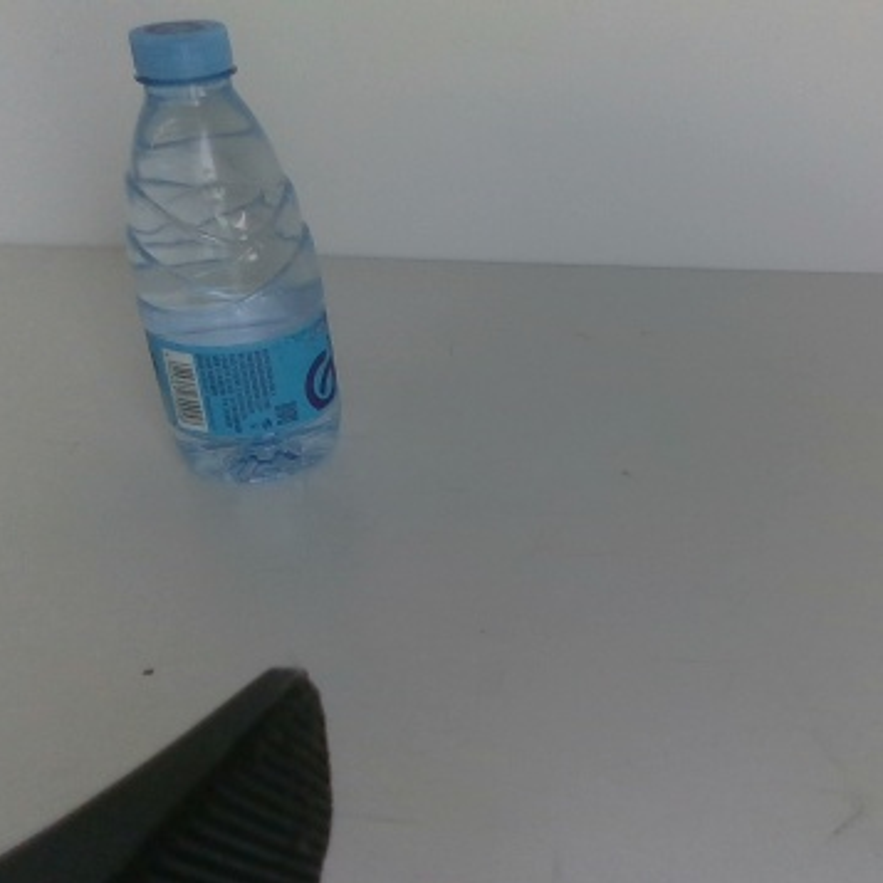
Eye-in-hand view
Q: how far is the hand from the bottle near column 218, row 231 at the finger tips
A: roughly 32.1 centimetres
